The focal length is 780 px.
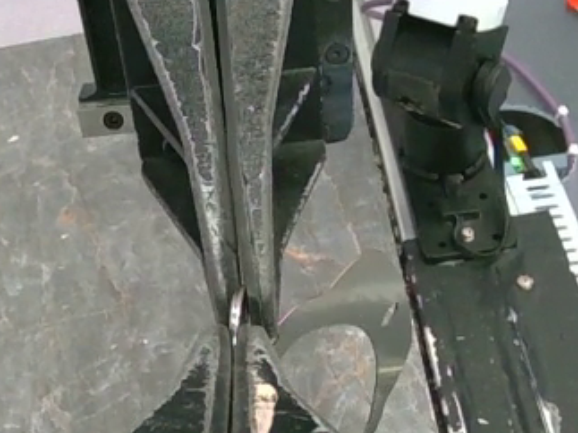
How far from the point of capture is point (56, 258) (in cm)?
62.1

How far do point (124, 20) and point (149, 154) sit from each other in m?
0.036

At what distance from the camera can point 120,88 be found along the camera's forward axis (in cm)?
22.1

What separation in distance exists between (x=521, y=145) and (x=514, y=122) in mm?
28

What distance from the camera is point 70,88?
75.9 centimetres

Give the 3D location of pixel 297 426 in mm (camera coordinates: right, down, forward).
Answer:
(1, 26, 97)

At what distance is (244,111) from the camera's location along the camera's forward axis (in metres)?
0.159

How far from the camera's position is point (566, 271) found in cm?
55.8

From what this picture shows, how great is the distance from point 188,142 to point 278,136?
0.026 metres

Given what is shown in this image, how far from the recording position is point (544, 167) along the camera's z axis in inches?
24.61

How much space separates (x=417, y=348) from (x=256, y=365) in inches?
16.85

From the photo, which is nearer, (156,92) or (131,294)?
(156,92)

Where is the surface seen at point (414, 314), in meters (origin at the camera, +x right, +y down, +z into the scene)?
(0.089, 0.070, 0.557)

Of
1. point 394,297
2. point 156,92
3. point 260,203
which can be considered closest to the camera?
point 260,203

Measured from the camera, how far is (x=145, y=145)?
0.684ft

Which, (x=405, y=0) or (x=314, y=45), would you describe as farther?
(x=405, y=0)

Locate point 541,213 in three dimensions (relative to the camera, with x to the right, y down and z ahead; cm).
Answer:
(18.9, -0.2, 59.4)

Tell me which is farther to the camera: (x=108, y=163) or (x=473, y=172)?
(x=108, y=163)

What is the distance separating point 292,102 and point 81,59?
0.644 metres

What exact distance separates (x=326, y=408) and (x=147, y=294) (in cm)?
16.8

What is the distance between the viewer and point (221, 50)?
0.165 metres

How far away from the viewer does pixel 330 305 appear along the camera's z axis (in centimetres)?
56.5

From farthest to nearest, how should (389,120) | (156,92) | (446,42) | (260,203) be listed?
(389,120), (446,42), (156,92), (260,203)
